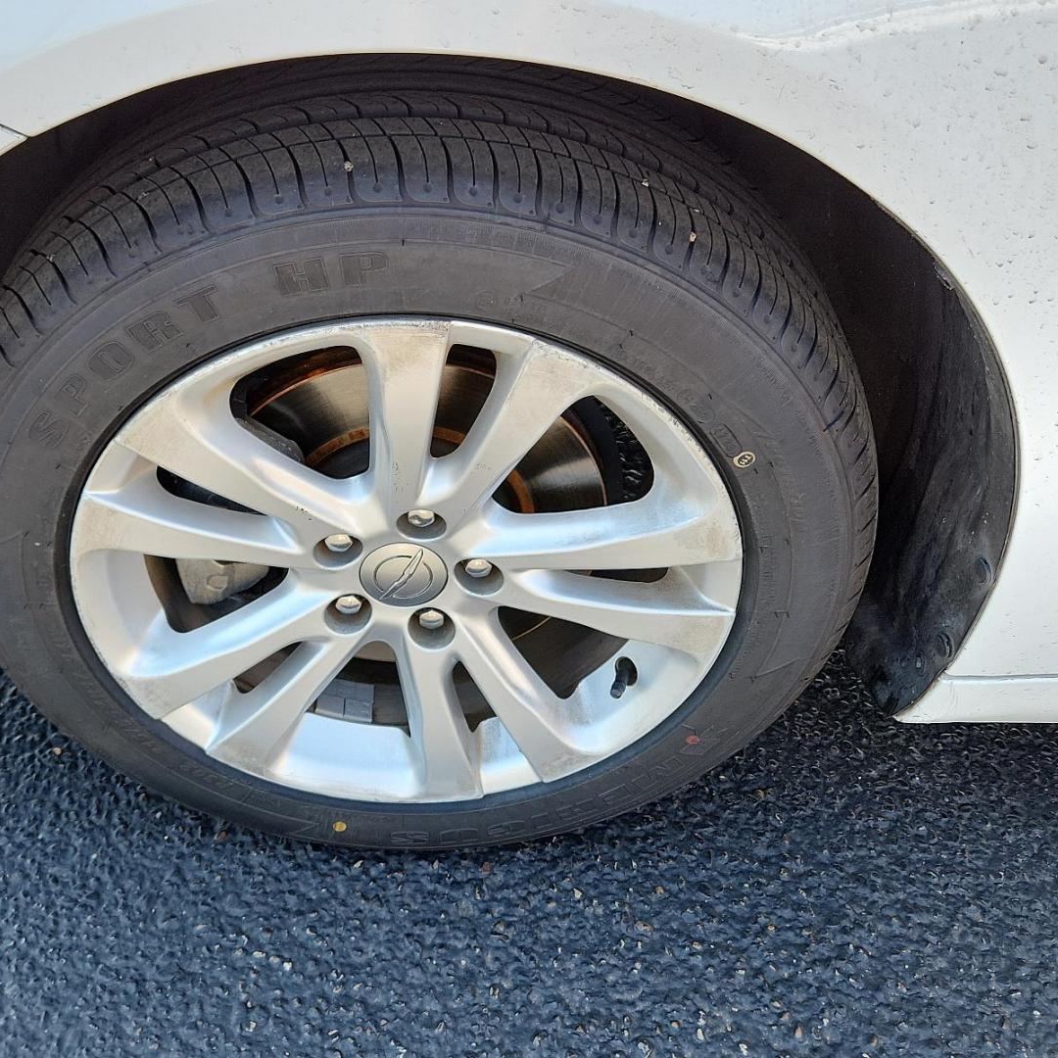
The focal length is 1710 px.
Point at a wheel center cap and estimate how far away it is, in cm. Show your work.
Position in the image: (402, 574)
Opposite edges: (360, 573), (446, 576)
Apparent size = sqrt((446 - 360)**2 + (576 - 573)**2) = 86 px
Actual size ~ 6.6 cm
Depth = focal length * actual size / apparent size = 1710 * 6.6 / 86 = 131.2 cm
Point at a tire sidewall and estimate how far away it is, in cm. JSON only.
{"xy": [457, 285], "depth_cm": 115.4}
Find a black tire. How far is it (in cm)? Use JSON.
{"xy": [465, 253], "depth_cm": 114.1}
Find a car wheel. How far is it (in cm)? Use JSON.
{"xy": [409, 464], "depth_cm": 124.4}
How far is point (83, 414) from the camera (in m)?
1.209
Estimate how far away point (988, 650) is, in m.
1.309
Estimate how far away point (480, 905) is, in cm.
145.5
